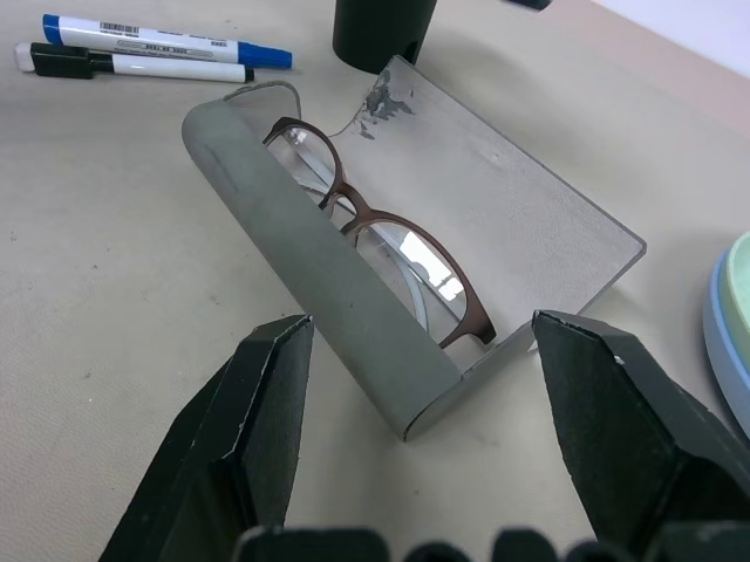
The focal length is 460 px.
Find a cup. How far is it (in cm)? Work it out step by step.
Pixel: (381, 26)
Opposite edges: (333, 36), (424, 36)
Size in pixels = 424 - 333 = 91 px
True size ≈ 5.9 cm
Distance from the camera = focal length * true size / size in pixels = 460 * 5.9 / 91 = 29.8 cm
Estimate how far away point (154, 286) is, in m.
0.15
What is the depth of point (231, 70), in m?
0.25
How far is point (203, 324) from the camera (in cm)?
14.8
